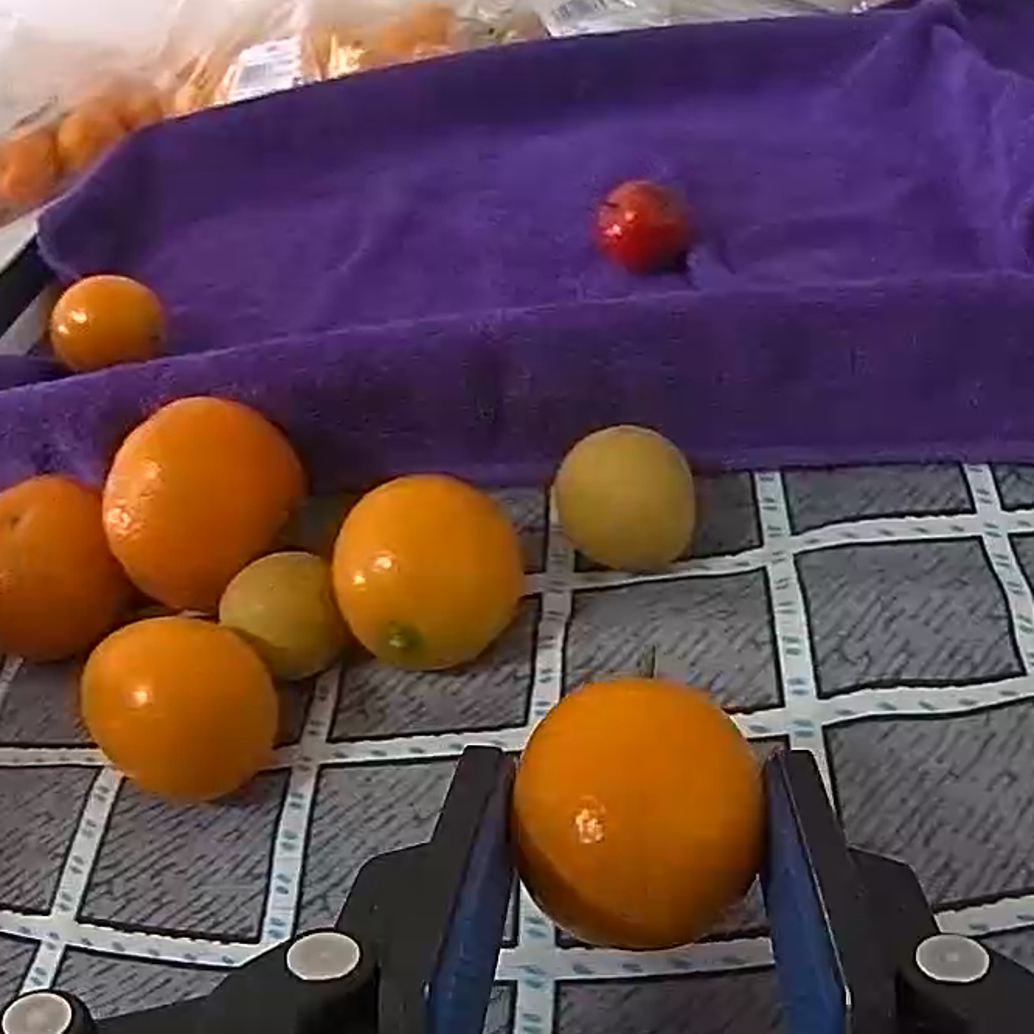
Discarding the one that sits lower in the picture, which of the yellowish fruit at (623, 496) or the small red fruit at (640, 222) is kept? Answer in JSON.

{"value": "the small red fruit"}

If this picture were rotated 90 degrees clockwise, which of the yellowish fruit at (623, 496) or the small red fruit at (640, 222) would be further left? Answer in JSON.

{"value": "the yellowish fruit"}

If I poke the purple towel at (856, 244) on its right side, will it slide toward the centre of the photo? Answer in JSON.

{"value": "yes"}

